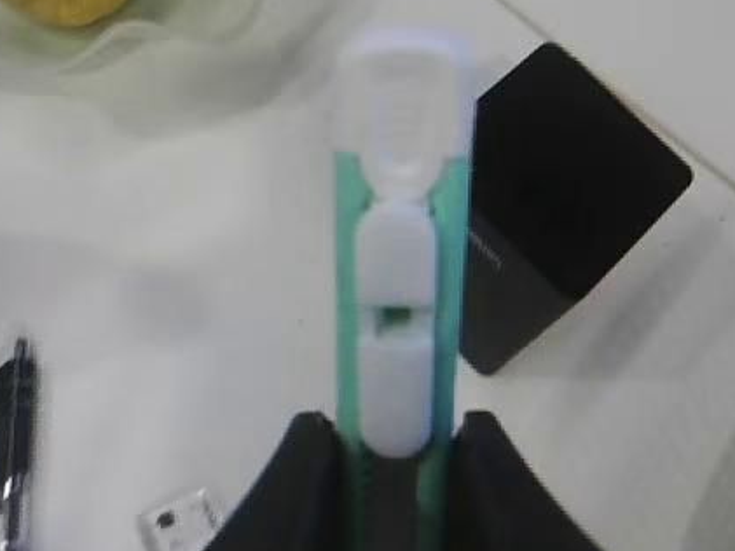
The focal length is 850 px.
Query: Which would the camera see as farther away: the spot at <355, 457> or the spot at <213, 356>?
Result: spot at <213, 356>
Query: Along the camera's depth axis, how much farther is the spot at <592, 330> than the green knife @ <393, 274> (centimetres)? Leave out the unit.
Result: 29
Query: From the camera, how far is the spot at <287, 290> (centimetres)? Leave out the unit.
Result: 38
Query: What's the depth to the spot at <227, 297> (centimetres)? Leave out the unit.
Result: 37
Query: distance camera the spot at <267, 86>
Measure in centimetres. Leave out the unit.
Result: 41
Query: Less than 30 centimetres from the camera: is that where the spot at <259, 295> is? Answer yes or no.
Result: no
